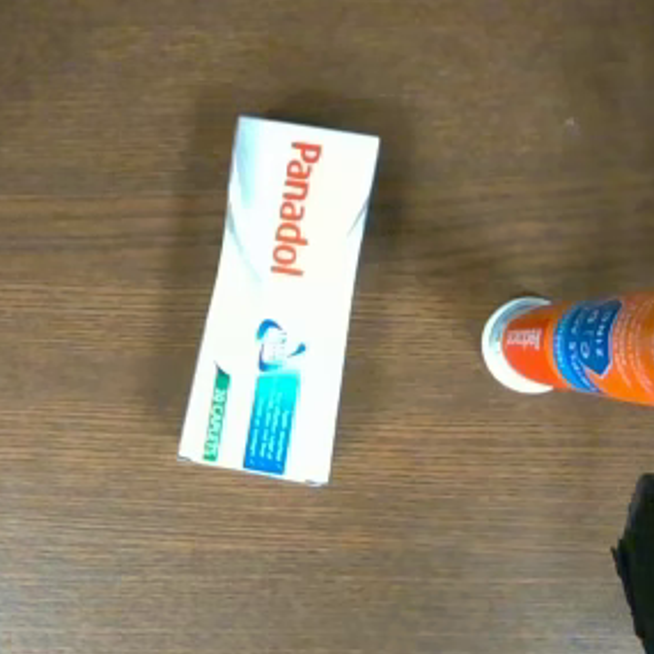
A gripper closing on the white Panadol box needs an opening of about 0.047 meters.
At full length, the white Panadol box measures close to 0.120 meters.
From the lens, the white Panadol box is about 0.251 meters away.
